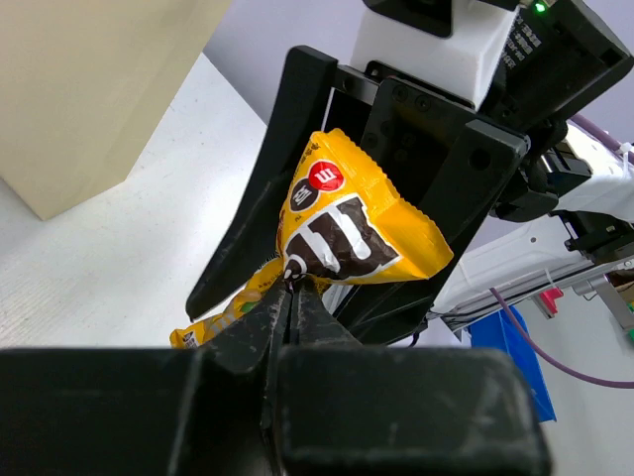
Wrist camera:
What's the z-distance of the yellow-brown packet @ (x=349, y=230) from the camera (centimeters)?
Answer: Approx. 12.7 cm.
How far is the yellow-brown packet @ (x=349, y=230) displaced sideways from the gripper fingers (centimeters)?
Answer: Right 1.8 cm.
